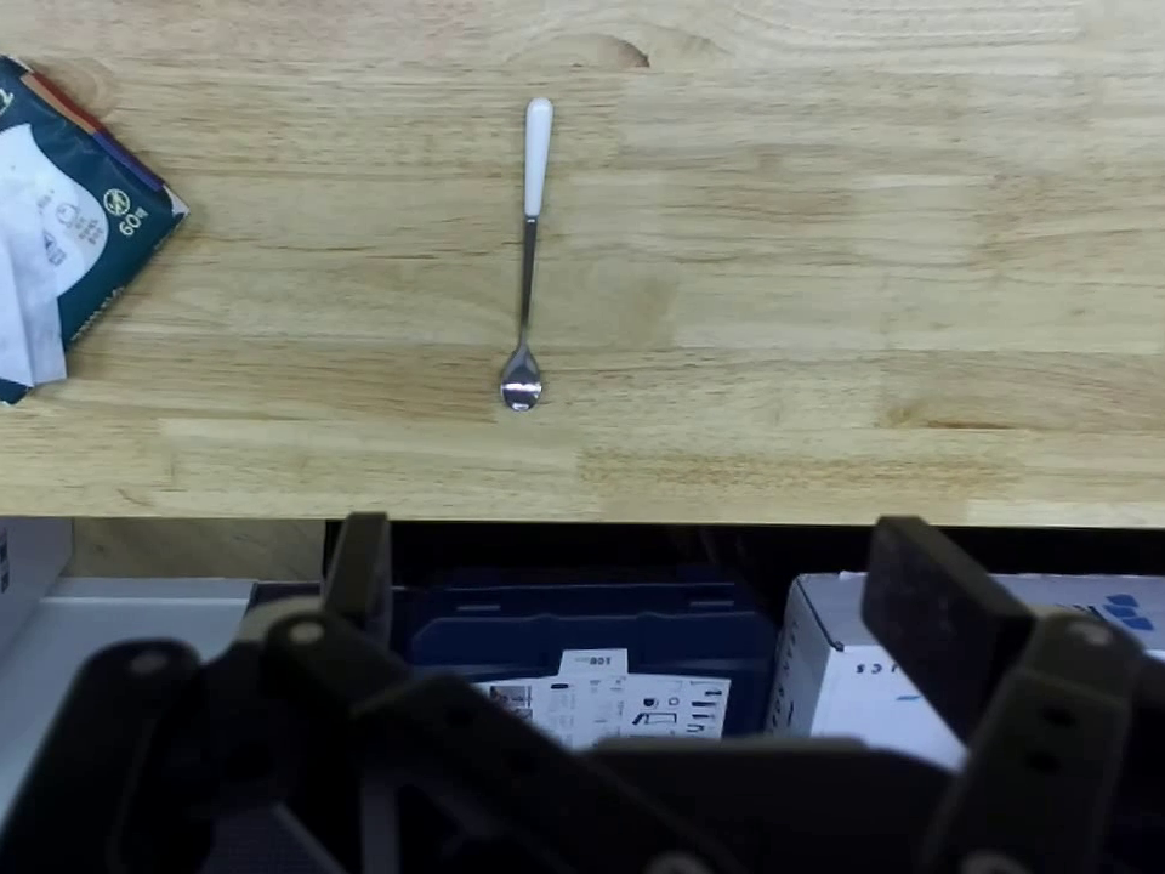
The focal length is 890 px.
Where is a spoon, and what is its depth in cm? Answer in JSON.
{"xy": [518, 378], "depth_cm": 52.3}
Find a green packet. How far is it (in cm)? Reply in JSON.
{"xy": [22, 137], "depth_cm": 44.8}
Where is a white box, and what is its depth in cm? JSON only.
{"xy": [842, 693], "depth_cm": 83.6}
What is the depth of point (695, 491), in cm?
57.4
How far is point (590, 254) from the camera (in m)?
0.51
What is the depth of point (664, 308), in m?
0.52
